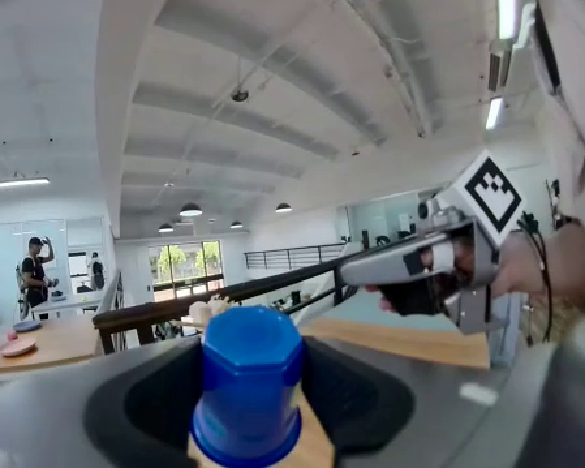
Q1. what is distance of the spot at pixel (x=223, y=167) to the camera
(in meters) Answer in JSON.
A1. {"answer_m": 5.18}

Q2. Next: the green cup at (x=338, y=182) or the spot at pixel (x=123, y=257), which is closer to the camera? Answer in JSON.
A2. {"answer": null}

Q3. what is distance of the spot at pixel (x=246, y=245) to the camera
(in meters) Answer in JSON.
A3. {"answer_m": 7.32}

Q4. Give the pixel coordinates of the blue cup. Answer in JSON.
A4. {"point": [248, 382]}

